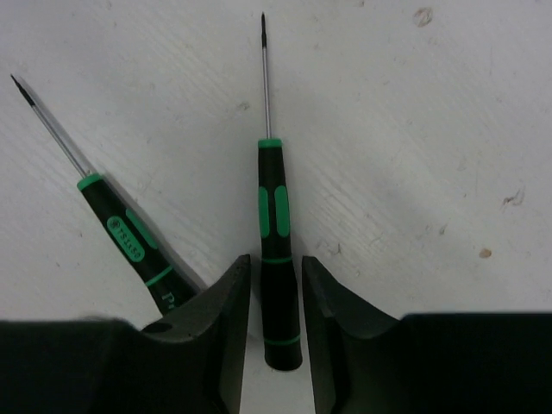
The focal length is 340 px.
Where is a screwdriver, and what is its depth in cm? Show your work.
Position in the image: (279, 282)
Edge pixels: (261, 29), (284, 370)
Span in the image = √((284 − 261)² + (370 − 29)²) = 342 px
Physical span ≈ 14.2 cm
Depth = focal length × physical span ÷ span in the image = 340 × 14.2 ÷ 342 = 14.1 cm
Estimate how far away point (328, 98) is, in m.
0.14
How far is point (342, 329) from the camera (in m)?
0.07
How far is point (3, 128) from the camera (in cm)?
13.7
